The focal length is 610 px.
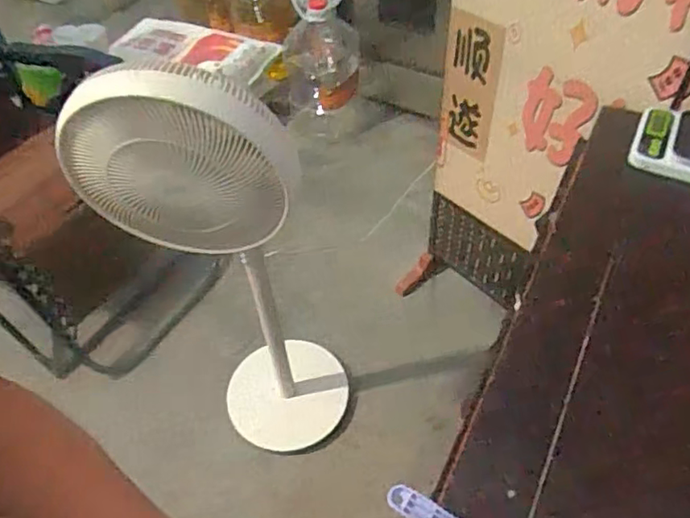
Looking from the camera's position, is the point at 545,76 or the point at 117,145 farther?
the point at 545,76

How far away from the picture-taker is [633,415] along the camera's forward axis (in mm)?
749

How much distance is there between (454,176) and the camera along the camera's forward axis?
5.332ft

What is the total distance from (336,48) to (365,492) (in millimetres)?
1602

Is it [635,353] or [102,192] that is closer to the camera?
[635,353]

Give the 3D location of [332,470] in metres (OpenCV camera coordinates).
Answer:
(-0.031, 0.535, 1.540)

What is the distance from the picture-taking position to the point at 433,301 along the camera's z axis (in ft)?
6.048

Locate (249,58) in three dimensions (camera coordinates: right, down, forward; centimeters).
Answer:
(-36.5, -77.0, 231.5)

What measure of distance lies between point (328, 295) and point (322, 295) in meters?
0.020

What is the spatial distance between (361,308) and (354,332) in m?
0.084

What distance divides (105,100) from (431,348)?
133.4 cm

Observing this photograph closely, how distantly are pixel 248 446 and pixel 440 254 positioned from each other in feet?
2.509

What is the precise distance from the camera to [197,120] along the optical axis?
752 millimetres

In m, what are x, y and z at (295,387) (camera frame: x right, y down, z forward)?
(-0.136, 0.349, 1.650)

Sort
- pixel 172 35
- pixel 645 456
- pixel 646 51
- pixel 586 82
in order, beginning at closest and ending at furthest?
pixel 645 456
pixel 646 51
pixel 586 82
pixel 172 35

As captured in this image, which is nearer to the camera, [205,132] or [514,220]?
[205,132]

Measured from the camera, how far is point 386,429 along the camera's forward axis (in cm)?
159.3

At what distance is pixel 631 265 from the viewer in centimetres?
87.7

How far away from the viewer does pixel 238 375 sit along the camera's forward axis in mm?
1657

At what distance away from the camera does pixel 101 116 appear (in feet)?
2.497

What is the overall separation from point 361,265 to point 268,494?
0.696 meters

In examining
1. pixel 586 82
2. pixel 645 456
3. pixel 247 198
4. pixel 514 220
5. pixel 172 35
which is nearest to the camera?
pixel 645 456

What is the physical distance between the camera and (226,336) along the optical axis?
1.781 meters
